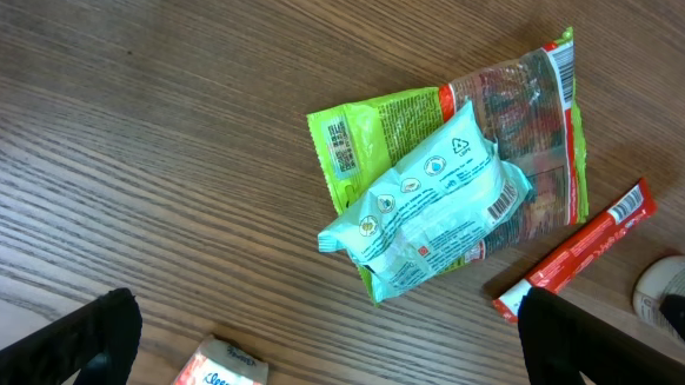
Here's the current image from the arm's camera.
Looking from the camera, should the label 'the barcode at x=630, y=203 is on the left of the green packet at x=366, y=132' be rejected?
yes

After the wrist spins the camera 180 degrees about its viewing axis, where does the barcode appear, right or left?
left

